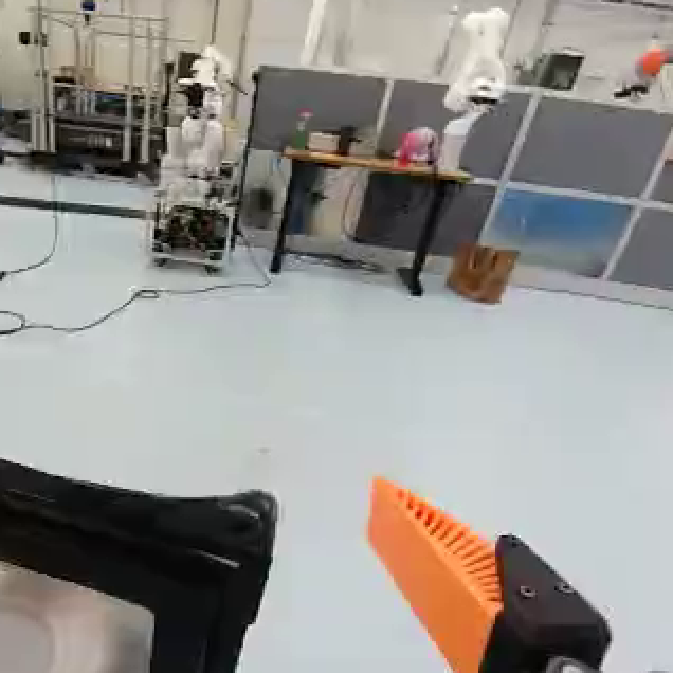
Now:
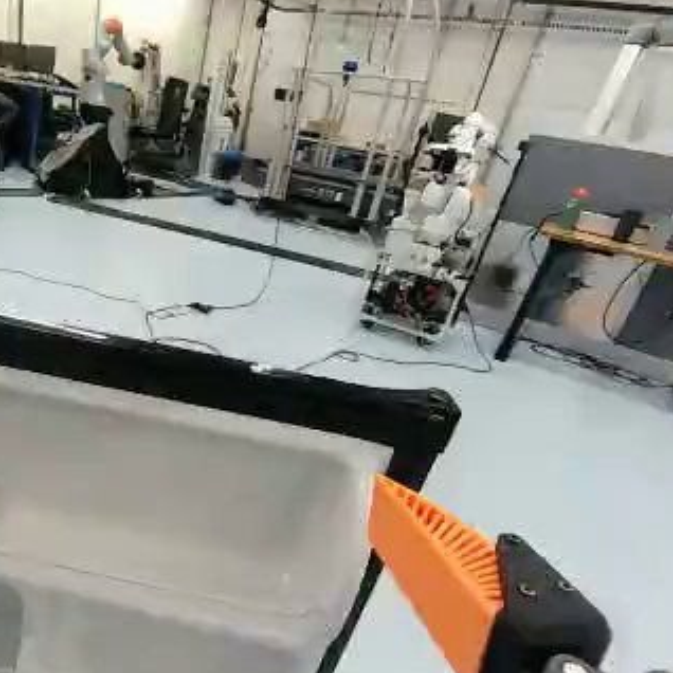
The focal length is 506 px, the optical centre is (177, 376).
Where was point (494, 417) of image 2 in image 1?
[278, 323]
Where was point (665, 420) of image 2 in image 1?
[397, 297]
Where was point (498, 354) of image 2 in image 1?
[272, 268]
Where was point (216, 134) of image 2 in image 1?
out of view
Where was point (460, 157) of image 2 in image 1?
[205, 91]
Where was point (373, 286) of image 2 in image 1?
[158, 225]
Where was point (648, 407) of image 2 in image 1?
[384, 289]
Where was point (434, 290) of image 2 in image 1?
[211, 220]
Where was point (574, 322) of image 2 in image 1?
[322, 230]
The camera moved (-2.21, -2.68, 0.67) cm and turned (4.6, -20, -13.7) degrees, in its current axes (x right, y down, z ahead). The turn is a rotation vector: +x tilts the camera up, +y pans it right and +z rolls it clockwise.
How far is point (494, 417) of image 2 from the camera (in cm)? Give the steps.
Match in image 1: (278, 323)
Lens distortion: small
Without the rotation = (278, 323) rotated by (-4.6, 20, 13.7) degrees = (489, 411)
Parallax in y = 411 - 417 = -6 px, too small to triangulate
Depth ≈ 222.8 cm
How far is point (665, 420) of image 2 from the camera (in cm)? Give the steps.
Match in image 1: (397, 297)
Lens distortion: too large to triangulate
Depth ≈ 251.2 cm
